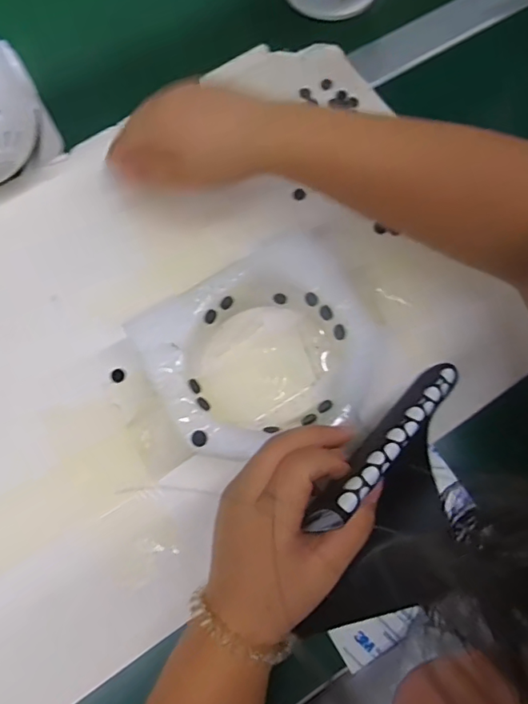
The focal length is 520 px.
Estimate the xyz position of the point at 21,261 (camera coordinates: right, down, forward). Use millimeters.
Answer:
(-189, -71, 405)

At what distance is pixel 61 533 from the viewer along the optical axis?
344 mm

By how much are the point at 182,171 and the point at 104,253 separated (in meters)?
0.102

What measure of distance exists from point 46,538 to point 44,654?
0.067 metres

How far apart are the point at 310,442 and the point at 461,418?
17.9cm

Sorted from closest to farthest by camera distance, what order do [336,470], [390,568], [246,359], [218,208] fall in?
[336,470]
[390,568]
[246,359]
[218,208]

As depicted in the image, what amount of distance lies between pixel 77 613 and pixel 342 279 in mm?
276

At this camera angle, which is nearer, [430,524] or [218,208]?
[430,524]

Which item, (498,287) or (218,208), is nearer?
(498,287)

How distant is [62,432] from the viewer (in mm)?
365

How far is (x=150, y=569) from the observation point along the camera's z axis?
33.4cm

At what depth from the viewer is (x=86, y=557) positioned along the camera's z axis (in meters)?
0.340

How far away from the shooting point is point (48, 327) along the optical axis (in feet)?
1.262

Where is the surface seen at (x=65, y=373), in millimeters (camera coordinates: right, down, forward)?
(-143, 15, 375)

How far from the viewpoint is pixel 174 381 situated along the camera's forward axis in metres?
0.331

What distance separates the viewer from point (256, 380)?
0.370m

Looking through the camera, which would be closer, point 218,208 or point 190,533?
point 190,533

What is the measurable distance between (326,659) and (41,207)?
0.383 metres

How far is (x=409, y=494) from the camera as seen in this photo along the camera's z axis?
34.6cm

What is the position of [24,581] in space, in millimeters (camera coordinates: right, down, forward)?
(-153, 147, 334)

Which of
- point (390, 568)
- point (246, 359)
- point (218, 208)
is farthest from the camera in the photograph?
point (218, 208)

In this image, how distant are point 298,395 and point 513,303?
6.07 inches

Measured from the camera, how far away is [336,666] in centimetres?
31.6
